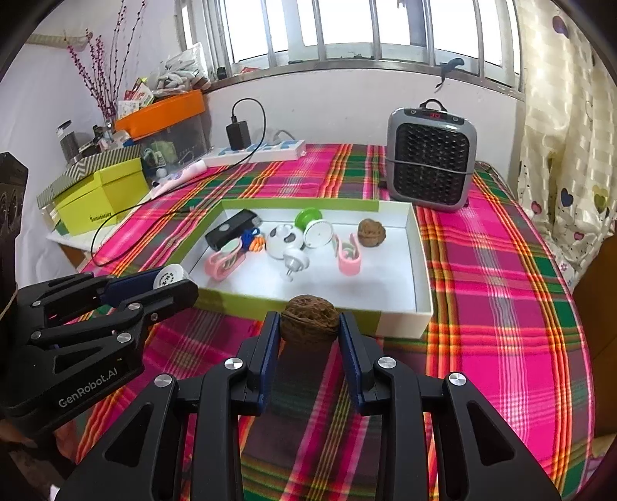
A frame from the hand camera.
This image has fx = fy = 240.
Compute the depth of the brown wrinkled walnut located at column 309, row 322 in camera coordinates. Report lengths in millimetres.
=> around 108 millimetres
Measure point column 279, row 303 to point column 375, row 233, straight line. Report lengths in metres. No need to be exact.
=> around 0.12 metres
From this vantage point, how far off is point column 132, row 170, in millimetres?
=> around 418 millimetres
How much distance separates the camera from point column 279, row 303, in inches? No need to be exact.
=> around 7 inches
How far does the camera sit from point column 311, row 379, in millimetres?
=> around 155 millimetres
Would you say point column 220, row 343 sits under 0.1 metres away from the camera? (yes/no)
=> no
